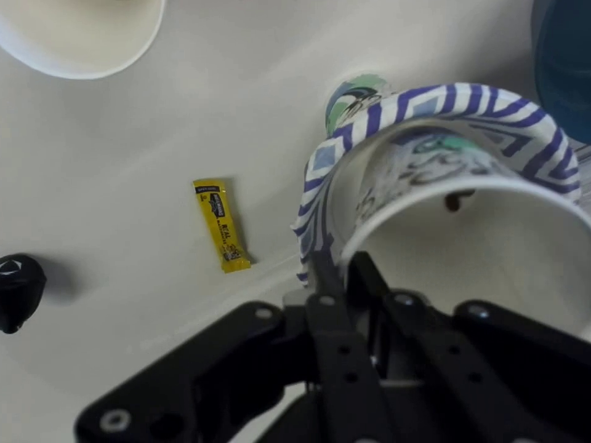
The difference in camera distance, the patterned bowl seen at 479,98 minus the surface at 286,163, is -0.208 metres.
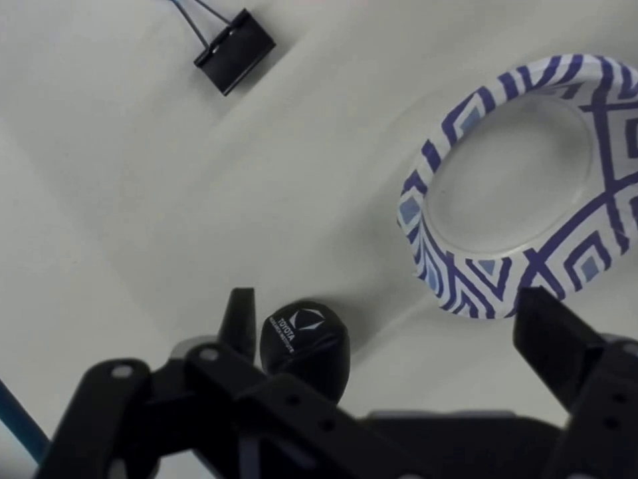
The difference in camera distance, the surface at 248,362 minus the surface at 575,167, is -0.180 metres.
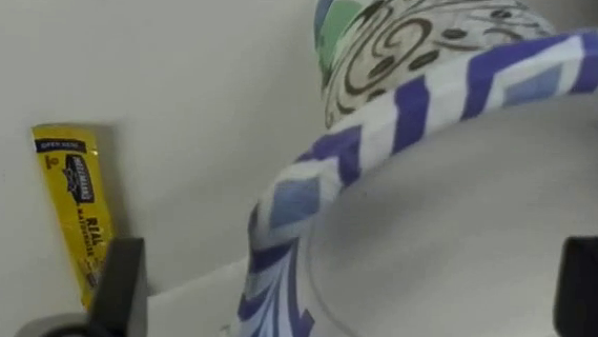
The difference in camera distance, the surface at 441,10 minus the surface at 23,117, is -0.095 metres.
